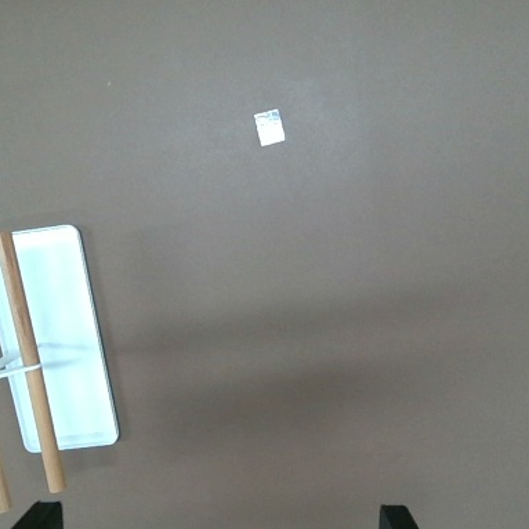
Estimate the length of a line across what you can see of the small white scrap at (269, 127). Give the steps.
Physical size ≈ 3.3 cm
Edge pixels: (265, 111), (274, 144)
Size in pixels = √((274 − 265)² + (144 − 111)²) = 34 px
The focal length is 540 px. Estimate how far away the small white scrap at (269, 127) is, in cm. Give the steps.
Depth = focal length × physical size ÷ size in pixels = 540 × 3.3 ÷ 34 = 52.4 cm
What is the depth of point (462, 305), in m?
0.555
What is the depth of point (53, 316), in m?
0.568
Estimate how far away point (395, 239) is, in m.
0.545
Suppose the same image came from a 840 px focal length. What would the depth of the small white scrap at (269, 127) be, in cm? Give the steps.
Depth = focal length × physical size ÷ size in pixels = 840 × 3.3 ÷ 34 = 81.5 cm
